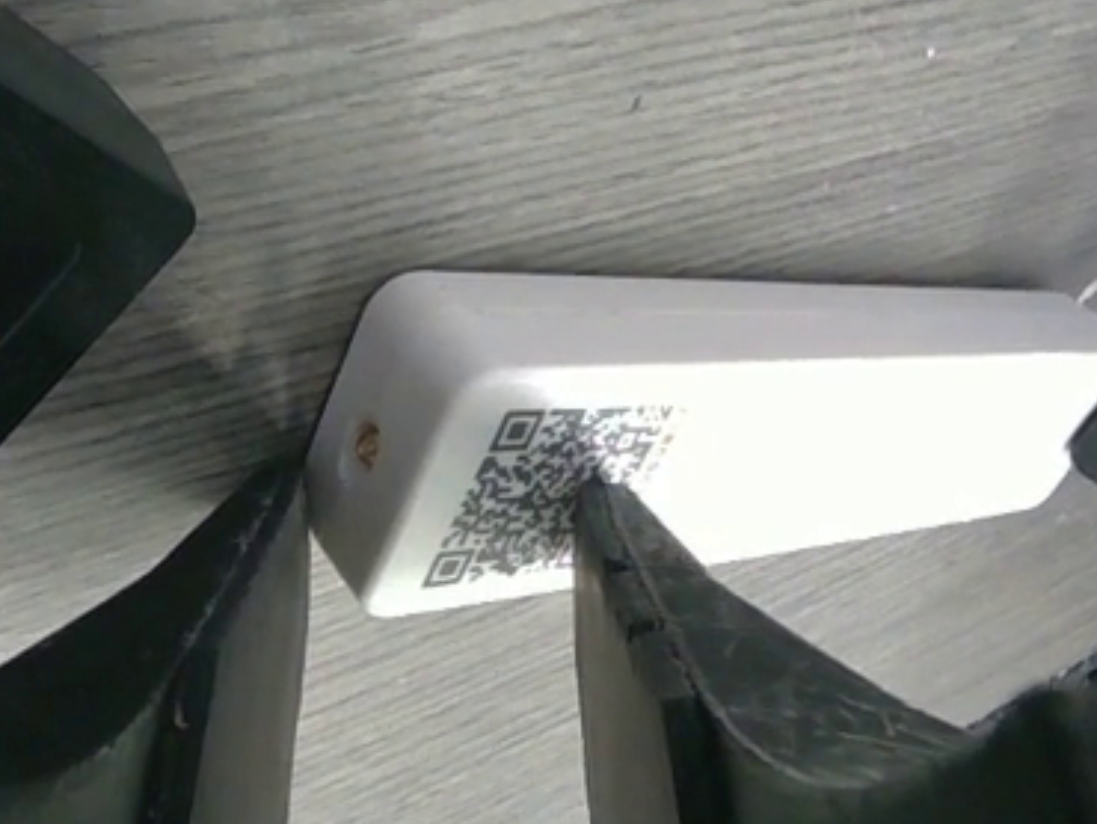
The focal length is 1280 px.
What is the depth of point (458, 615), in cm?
19.1
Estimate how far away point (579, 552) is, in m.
0.127
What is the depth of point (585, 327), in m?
0.139
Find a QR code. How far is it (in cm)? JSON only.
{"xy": [549, 484], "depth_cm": 14.0}
